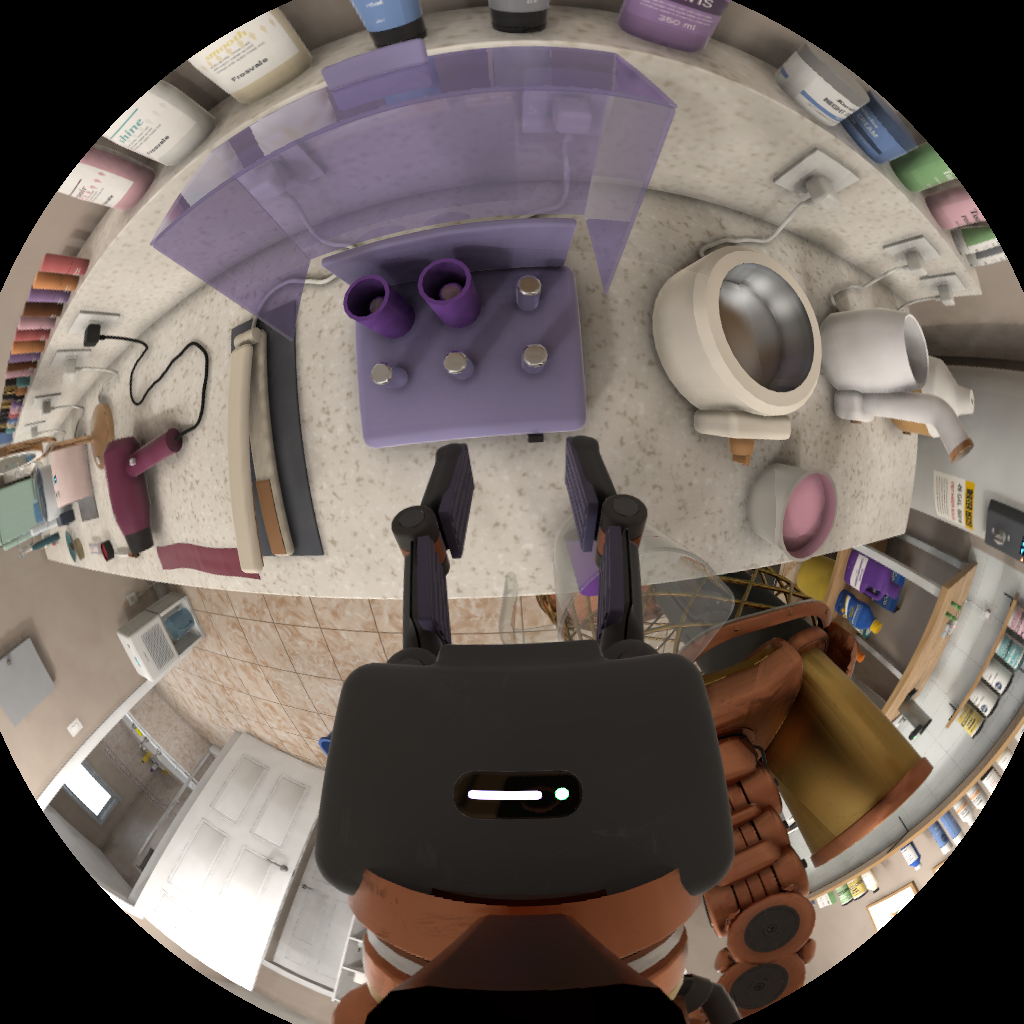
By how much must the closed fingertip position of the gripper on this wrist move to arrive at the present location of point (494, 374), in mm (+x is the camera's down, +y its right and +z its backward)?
(-98, -17, -119)

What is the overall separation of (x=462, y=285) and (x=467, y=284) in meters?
0.049

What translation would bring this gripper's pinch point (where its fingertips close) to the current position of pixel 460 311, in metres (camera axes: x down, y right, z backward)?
(-0.130, -0.039, -0.071)

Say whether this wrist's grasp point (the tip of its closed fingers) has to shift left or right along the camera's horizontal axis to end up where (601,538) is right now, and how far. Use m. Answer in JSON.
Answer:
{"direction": "right", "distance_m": 0.026}

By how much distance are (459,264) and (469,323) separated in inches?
2.54

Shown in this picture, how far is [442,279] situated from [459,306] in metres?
0.034

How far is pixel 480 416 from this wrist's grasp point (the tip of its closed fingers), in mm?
147

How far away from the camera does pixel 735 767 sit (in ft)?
0.876

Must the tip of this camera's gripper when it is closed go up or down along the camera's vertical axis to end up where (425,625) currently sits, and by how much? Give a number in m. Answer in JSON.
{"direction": "down", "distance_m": 0.041}

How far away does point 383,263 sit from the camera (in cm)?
18.7

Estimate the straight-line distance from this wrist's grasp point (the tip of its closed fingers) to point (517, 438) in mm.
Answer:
186

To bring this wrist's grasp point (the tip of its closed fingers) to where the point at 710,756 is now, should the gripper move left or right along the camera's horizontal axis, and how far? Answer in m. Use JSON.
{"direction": "right", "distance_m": 0.029}

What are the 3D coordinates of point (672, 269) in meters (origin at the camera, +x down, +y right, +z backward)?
(-0.253, 0.167, -0.258)

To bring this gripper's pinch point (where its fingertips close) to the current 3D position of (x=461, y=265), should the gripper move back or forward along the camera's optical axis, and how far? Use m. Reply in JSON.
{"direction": "forward", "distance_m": 0.041}

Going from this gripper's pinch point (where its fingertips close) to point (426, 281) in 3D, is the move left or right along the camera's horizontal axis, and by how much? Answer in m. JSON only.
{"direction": "left", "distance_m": 0.061}

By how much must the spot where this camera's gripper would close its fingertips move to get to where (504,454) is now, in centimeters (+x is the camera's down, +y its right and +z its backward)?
(-4.3, -1.0, -18.2)

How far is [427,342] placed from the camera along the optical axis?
0.248m

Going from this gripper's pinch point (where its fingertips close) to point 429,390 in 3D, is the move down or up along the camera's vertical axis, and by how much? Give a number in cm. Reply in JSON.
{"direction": "up", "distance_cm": 8.8}

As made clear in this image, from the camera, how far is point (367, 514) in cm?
33.7

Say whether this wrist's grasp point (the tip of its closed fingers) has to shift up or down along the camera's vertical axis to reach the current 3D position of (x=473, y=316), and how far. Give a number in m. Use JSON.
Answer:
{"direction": "up", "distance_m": 0.141}
